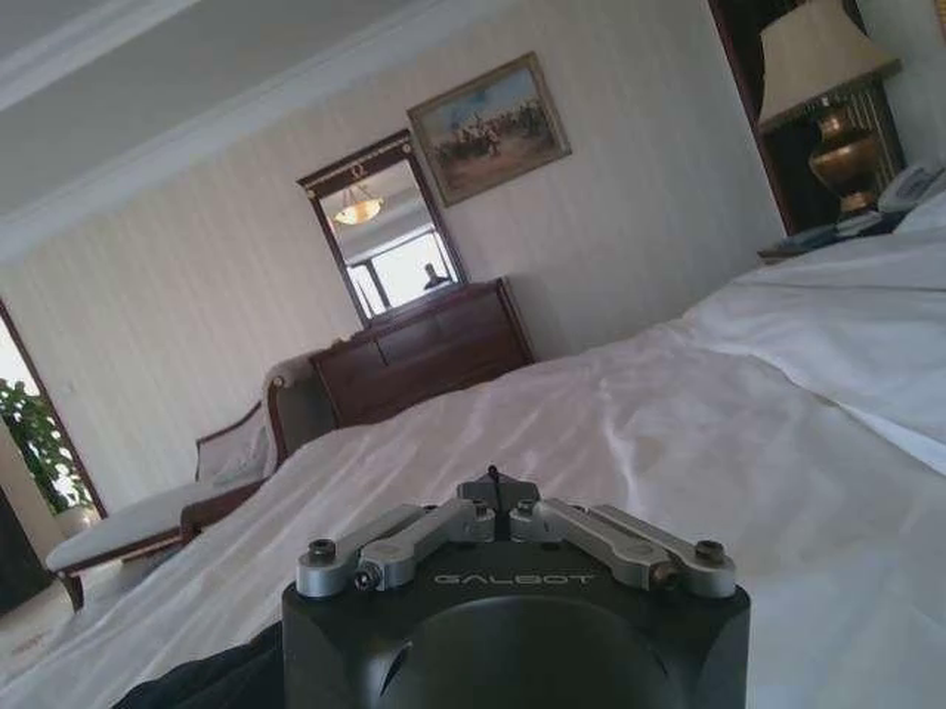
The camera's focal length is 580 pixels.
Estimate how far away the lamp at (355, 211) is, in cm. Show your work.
True size ≈ 23.0 cm
Opposite edges: (349, 225), (366, 191)
Apparent size = √((366 − 349)² + (225 − 191)²) = 38 px
Distance from the camera = focal length × true size ÷ apparent size = 580 × 23.0 ÷ 38 = 351.1 cm
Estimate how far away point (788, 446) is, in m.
0.547
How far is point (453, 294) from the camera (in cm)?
314.6
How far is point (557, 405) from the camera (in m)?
1.099
